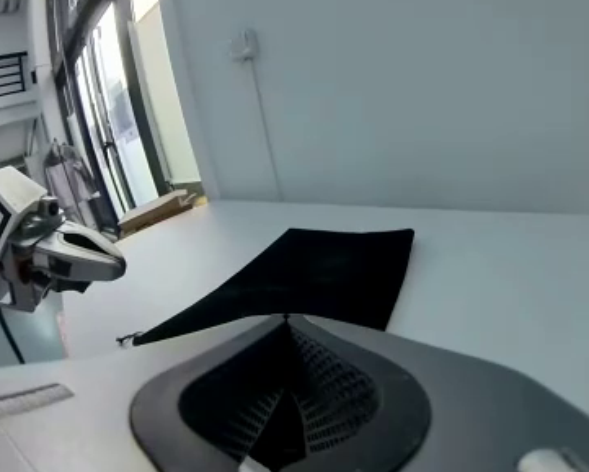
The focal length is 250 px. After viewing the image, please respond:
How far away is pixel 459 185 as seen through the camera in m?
0.529

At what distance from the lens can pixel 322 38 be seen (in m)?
0.511

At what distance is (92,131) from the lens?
231.8 centimetres

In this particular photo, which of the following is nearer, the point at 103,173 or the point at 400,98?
the point at 400,98

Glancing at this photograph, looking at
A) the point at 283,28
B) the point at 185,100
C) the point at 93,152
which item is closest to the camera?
the point at 283,28

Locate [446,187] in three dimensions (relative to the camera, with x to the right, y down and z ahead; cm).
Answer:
(37.6, -11.0, 54.7)

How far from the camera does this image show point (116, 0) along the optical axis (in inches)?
43.85

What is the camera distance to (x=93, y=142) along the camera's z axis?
2409 mm

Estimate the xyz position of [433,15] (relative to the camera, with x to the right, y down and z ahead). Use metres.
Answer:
(0.318, -0.468, 0.368)

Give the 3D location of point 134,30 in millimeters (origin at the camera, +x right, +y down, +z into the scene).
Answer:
(-1254, -1549, 1267)

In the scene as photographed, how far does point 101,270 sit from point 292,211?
1.548 feet

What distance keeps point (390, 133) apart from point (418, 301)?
442 millimetres

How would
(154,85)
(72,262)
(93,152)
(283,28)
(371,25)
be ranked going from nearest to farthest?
(72,262) < (371,25) < (283,28) < (154,85) < (93,152)

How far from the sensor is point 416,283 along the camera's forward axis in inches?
11.69

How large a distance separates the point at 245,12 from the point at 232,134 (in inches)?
16.70

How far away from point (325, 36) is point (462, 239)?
0.572m

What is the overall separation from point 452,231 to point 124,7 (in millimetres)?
2511

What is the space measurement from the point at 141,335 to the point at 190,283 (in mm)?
133

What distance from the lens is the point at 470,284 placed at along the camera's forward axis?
266 millimetres

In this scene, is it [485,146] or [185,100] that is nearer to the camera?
[485,146]

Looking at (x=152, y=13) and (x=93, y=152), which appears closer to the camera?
(x=152, y=13)

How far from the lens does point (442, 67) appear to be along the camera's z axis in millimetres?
421

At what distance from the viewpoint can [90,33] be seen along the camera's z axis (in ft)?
4.985
